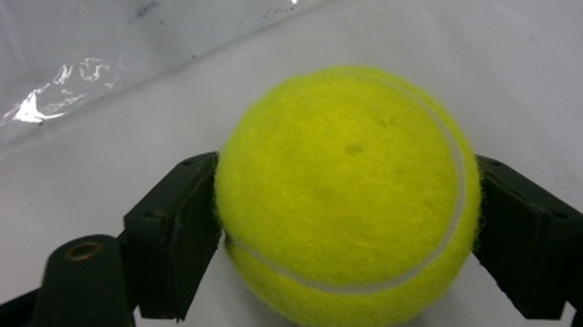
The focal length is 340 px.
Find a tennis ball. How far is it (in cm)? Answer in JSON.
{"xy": [347, 189], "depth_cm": 6.8}
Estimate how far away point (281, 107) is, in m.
0.079
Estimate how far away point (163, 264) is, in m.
0.063
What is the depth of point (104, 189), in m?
0.126
